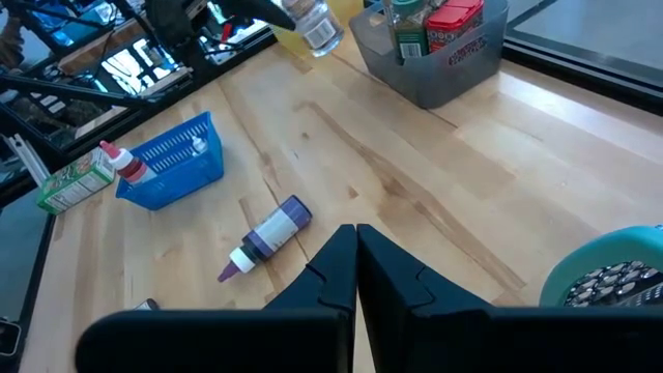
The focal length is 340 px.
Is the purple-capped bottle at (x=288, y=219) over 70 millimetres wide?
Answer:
No
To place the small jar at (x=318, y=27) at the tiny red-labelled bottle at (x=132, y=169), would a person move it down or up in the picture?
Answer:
Down
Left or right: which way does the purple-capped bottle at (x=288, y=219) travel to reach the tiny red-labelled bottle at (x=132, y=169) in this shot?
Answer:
Left
